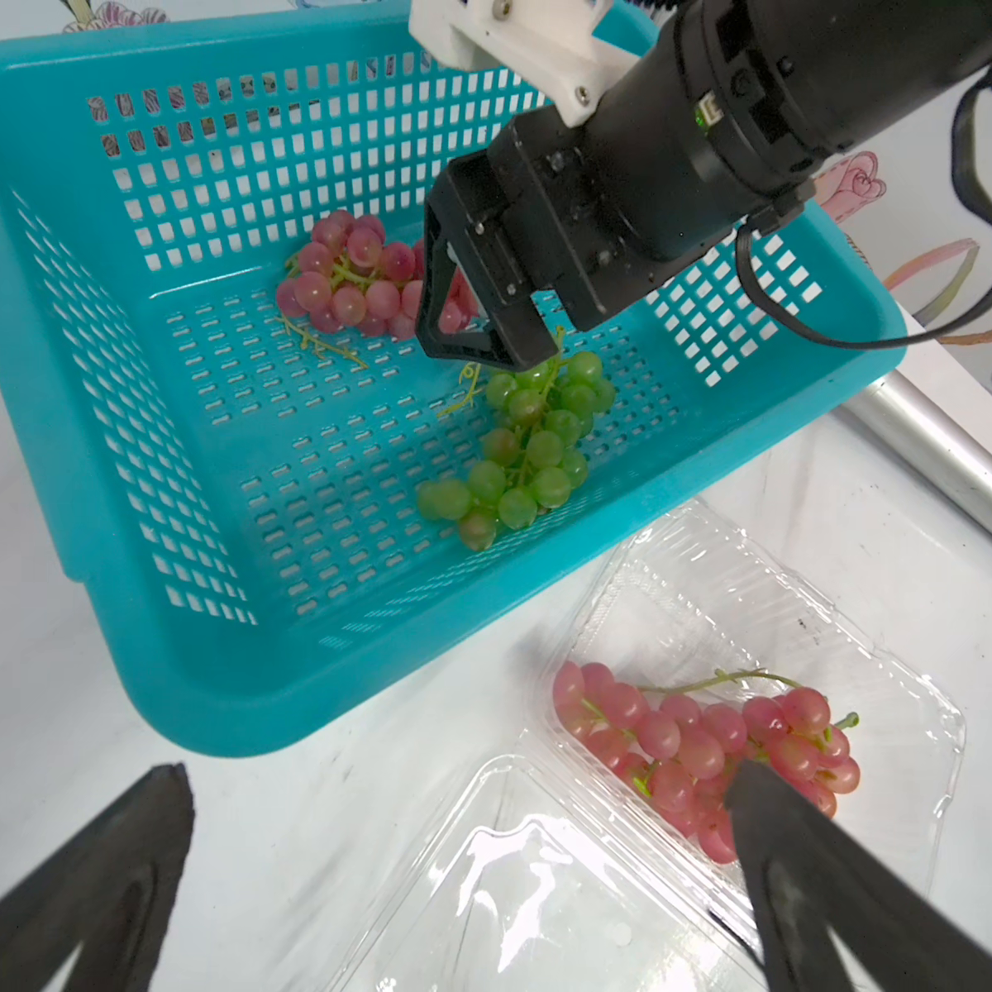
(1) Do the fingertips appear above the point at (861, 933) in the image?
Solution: yes
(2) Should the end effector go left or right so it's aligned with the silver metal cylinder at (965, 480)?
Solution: right
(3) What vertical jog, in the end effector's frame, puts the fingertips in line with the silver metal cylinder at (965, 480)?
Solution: 6.9 centimetres down
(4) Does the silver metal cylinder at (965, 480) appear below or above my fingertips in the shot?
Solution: above
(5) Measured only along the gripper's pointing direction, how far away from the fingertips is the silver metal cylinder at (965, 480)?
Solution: 25.1 centimetres
